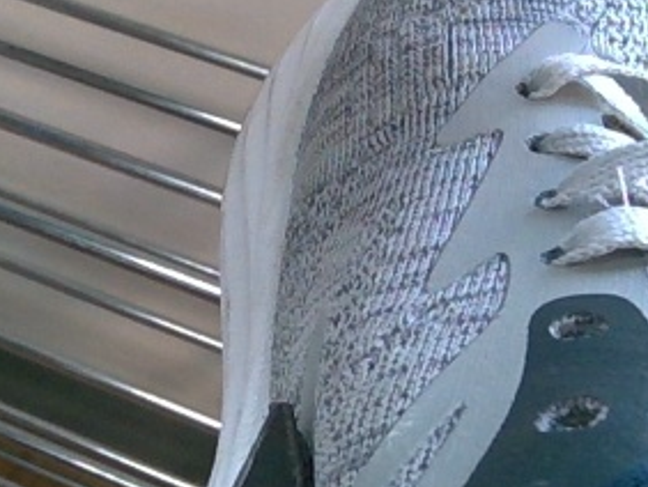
- what's the real distance the spot at pixel (x=561, y=331) to the spot at pixel (x=318, y=88)
Roughly is fine.
- approx. 8 centimetres
- For this image, determine the depth of the spot at pixel (x=538, y=125). Roughly is fine.
- approx. 11 centimetres
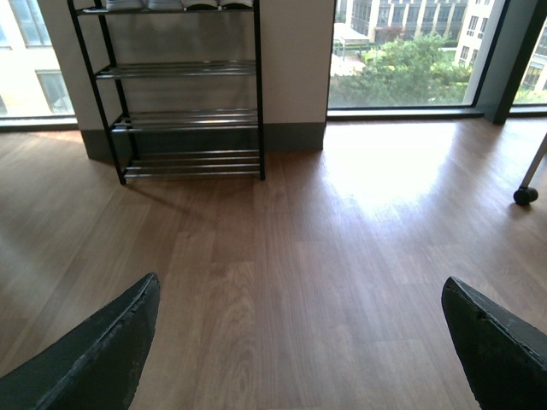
- what's the real distance the spot at pixel (x=371, y=218) to the spot at pixel (x=34, y=251)
Roughly is fine.
- approx. 92 centimetres
- For this image, determine the depth of the spot at pixel (x=371, y=218). Roughly is fine.
- approx. 99 centimetres
